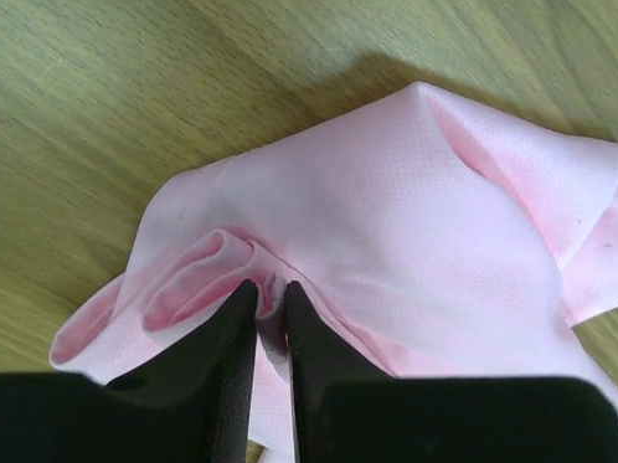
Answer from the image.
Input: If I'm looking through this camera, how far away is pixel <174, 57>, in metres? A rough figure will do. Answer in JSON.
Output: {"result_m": 0.13}
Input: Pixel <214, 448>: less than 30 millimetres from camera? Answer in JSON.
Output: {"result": false}
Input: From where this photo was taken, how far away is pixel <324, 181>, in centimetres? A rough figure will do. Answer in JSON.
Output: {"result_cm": 14}
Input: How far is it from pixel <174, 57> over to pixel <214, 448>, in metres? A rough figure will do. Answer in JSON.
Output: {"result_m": 0.10}
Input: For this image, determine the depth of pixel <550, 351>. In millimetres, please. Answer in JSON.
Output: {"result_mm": 172}
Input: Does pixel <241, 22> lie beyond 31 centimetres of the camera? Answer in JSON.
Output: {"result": false}
